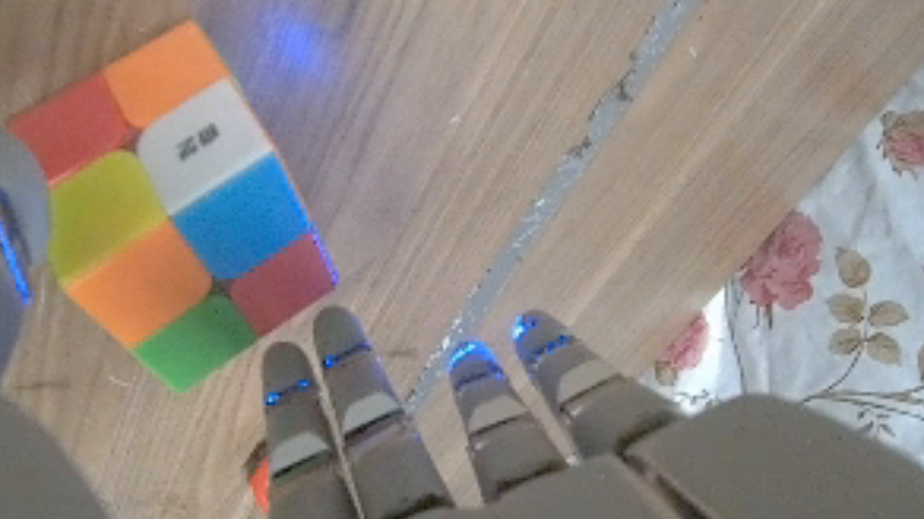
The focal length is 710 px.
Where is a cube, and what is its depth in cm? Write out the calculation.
Pixel: (178, 204)
Edge pixels: (56, 280), (273, 149)
Size in the image = sqrt((273 - 56)^2 + (280 - 149)^2) = 253 px
Real size: about 4.8 cm
Depth = focal length * real size / size in the image = 710 * 4.8 / 253 = 13.5 cm
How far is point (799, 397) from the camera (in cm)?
46.9
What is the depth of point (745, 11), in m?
0.28
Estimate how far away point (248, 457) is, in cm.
31.9
